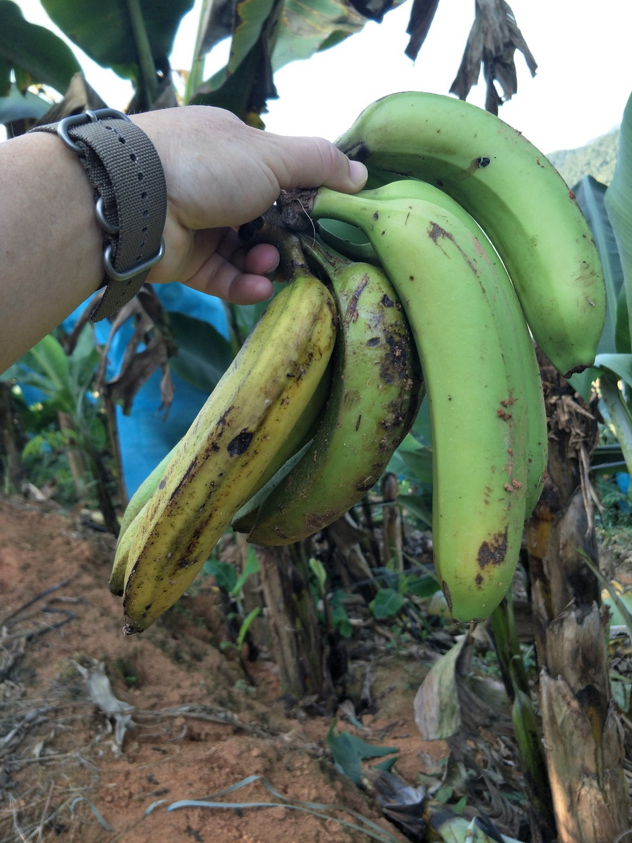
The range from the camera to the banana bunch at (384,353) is 31.3 cm.
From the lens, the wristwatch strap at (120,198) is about 32.2 cm away.
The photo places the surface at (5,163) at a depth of 31.2 cm.
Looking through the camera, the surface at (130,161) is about 32.2 cm away.
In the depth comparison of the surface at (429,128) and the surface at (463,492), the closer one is the surface at (463,492).
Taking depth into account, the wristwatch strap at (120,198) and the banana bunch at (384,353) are 13.1 cm apart.
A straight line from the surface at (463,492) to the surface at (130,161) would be 19.7 cm long.
